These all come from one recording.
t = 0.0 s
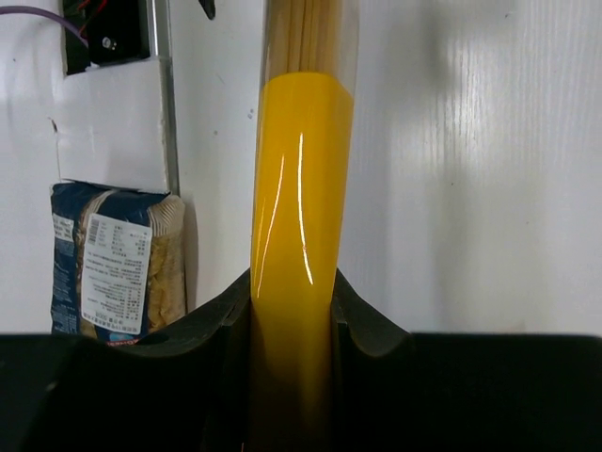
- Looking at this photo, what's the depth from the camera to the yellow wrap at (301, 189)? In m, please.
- 0.088 m or so.
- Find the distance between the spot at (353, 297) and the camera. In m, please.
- It's 0.105 m away.
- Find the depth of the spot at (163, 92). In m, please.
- Estimated at 0.361 m.
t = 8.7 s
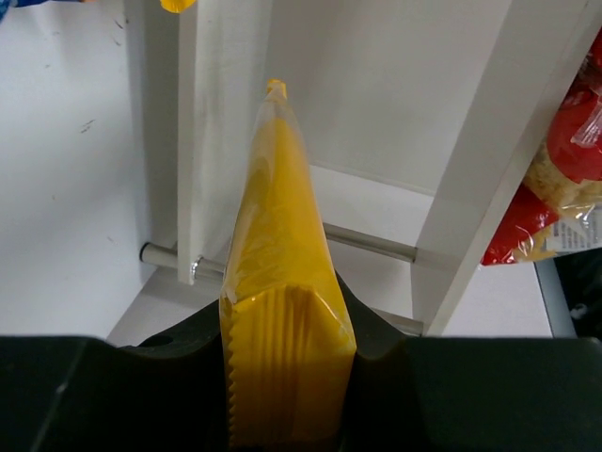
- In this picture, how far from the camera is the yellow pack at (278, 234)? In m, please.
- The depth is 0.094 m.
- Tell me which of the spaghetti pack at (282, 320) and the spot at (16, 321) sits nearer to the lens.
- It looks like the spaghetti pack at (282, 320) is nearer.
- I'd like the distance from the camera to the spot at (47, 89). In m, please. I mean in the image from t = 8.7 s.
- Roughly 0.254 m from the viewpoint.
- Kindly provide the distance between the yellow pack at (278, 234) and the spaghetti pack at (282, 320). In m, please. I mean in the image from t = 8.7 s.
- My estimate is 0.028 m.
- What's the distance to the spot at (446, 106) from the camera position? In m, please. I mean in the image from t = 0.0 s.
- Its depth is about 0.282 m.
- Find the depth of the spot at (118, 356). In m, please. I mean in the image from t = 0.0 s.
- Maybe 0.040 m.
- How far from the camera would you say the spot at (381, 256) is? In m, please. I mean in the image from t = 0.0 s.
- About 0.312 m from the camera.
